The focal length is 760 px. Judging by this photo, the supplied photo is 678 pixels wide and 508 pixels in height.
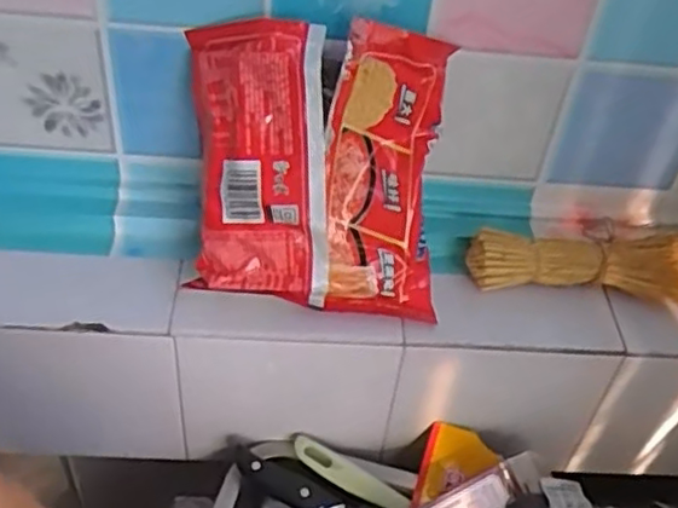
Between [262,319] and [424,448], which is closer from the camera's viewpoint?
[262,319]

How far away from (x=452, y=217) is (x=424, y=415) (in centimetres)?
14.7

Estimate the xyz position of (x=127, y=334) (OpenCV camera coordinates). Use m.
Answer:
(-0.135, 0.051, 0.489)

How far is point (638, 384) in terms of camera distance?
52.9cm

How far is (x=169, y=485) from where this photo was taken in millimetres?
605

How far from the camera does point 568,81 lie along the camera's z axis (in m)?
0.49

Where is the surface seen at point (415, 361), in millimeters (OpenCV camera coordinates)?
(51, 71, 511)

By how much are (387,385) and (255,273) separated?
12.6cm

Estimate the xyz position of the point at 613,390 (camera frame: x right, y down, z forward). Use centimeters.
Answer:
(19.2, 9.5, 53.1)

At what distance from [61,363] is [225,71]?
8.72 inches

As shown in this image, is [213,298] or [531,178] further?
[531,178]

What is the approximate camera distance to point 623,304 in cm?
52.7

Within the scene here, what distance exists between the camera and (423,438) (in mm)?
570

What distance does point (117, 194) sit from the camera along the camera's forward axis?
1.791 ft

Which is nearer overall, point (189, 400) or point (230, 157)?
point (230, 157)

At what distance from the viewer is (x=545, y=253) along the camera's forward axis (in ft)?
1.71

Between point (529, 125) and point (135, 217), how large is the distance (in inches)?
11.10

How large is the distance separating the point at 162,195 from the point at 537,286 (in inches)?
10.79

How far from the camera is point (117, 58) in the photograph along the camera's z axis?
483 millimetres

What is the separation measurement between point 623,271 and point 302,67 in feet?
0.86

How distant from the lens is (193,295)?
49.1 cm
